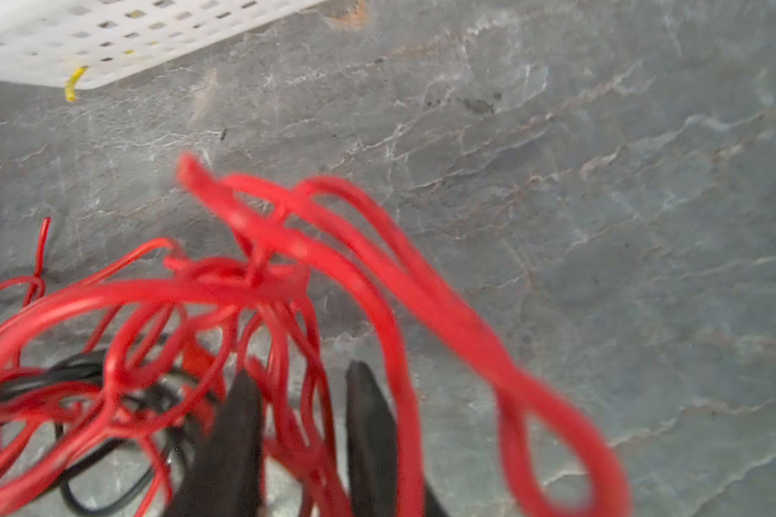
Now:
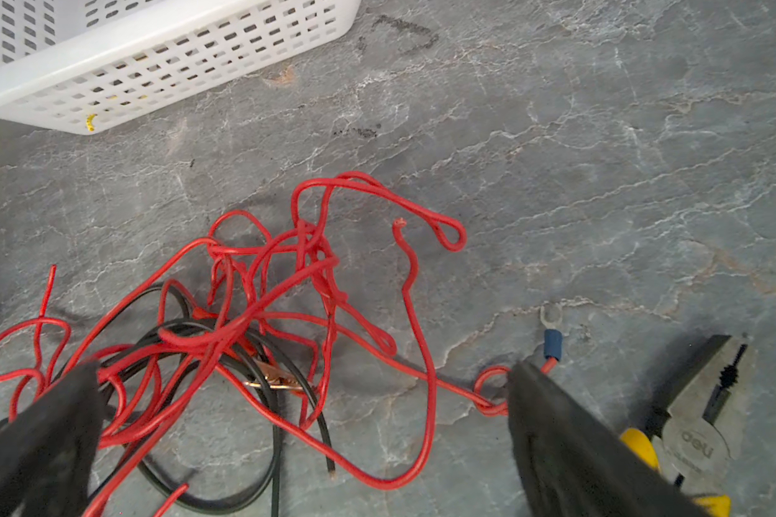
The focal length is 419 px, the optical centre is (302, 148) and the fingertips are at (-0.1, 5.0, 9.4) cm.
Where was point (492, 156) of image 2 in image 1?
[687, 157]
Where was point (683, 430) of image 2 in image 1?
out of view
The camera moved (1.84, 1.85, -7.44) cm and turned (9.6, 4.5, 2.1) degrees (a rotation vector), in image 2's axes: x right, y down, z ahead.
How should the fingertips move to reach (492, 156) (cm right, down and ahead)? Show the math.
Match in image 1: (687, 157)
Lens distortion: small
With the camera's turn undone = (687, 157) rotated by (-9.6, -4.5, -2.1) degrees = (636, 212)
Parallax in x = 636 − 492 = 144 px
Pixels from centre = 636 − 302 = 334 px
Depth = (focal length × move right − pixels from centre × move ahead) ÷ parallax = (419 × 1.84 − 334 × (-7.44)) ÷ 144 = (770.96 − (-2484.96)) ÷ 144 = 3255.92 ÷ 144 = 22.6 cm
Right of the camera = (x − centre x) × depth ÷ focal length = (492 − 302) × 22.6 ÷ 419 = 10.2 cm
Down from the camera = (y − centre y) × depth ÷ focal length = (156 − 148) × 22.6 ÷ 419 = 0.4 cm
Offset = (right, down, depth) − fingertips = (10.2, 0.4, 22.6) − (-0.1, 5.0, 9.4) = (10.3, -4.6, 13.2) cm
Between the fingers? no
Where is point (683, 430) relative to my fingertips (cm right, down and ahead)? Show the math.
Match in image 1: out of view, so can't triangulate
Depth by eye ≈ 15.8 cm
Right of the camera ≈ 14.4 cm
Down from the camera ≈ 10.0 cm
Offset = (right, down, depth) − fingertips = (14.4, 10.0, 15.8) − (-0.1, 5.0, 9.4) = (14.5, 5.0, 6.4) cm
Between the fingers? no
